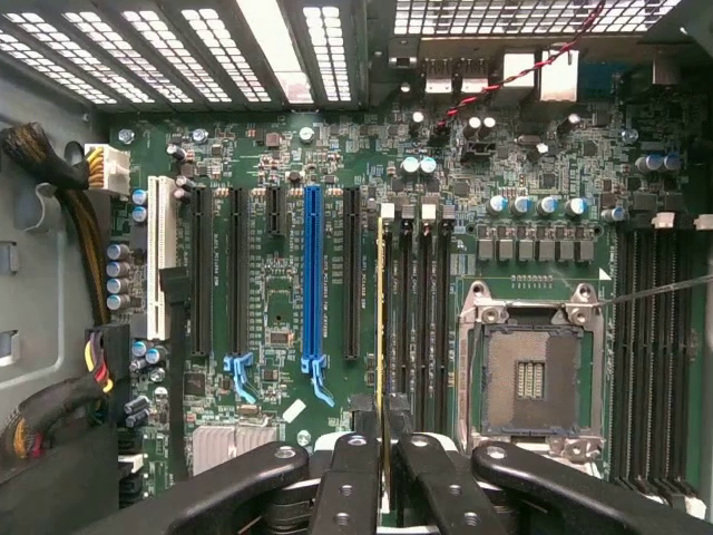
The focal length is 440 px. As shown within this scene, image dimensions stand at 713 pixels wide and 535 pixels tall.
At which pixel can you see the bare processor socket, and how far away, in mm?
(534,380), 234 mm

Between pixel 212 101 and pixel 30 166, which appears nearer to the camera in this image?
pixel 30 166

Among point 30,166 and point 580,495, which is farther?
point 30,166

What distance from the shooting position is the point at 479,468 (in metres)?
0.098

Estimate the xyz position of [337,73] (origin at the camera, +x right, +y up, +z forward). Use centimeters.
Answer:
(-0.8, 8.8, 19.2)

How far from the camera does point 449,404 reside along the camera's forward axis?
23.7 centimetres

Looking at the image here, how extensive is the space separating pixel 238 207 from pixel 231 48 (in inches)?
3.22

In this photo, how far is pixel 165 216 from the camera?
229mm

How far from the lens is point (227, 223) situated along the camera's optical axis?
0.792 feet

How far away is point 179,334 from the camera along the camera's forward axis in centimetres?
23.1

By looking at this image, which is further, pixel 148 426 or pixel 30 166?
pixel 148 426

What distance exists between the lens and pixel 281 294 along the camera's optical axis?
0.241m

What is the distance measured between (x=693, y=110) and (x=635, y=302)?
10.6cm

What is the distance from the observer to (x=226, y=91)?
214 millimetres

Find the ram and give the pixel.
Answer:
[381, 336]

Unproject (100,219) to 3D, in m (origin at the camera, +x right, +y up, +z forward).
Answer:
(-0.139, 0.029, 0.237)

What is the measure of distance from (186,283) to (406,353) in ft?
0.397

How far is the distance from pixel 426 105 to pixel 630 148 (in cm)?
11.1

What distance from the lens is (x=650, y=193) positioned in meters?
0.231
